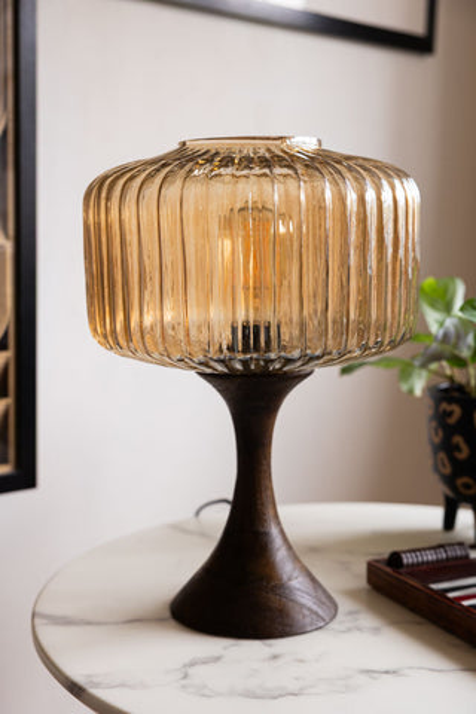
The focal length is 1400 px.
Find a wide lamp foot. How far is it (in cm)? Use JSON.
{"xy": [255, 537], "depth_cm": 122.4}
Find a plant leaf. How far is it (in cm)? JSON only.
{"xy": [441, 299], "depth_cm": 152.3}
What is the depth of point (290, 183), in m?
1.10
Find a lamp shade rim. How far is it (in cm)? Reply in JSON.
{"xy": [255, 142], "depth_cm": 116.8}
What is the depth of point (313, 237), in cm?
110.7
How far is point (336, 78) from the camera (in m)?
1.95
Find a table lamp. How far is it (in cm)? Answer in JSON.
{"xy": [253, 320], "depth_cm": 111.2}
